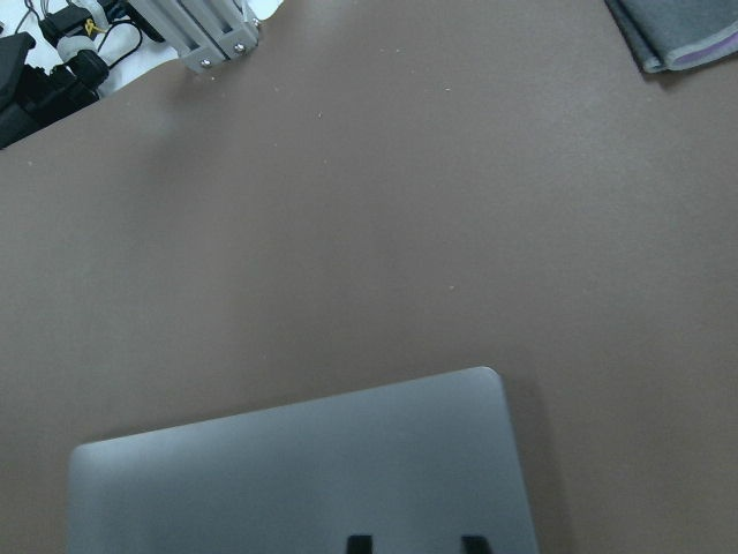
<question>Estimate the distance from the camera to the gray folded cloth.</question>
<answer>31.6 centimeters.</answer>
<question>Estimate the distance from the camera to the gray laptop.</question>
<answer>29.6 centimeters.</answer>
